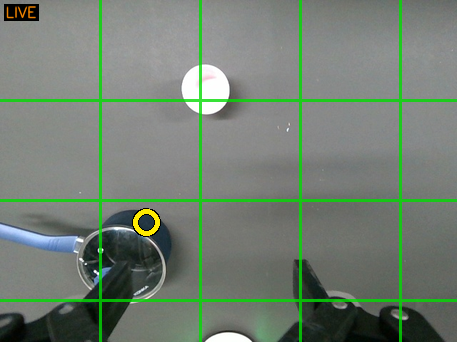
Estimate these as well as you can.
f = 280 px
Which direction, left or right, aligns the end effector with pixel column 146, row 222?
From what I can see, left.
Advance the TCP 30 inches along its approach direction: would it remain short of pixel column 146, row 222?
no
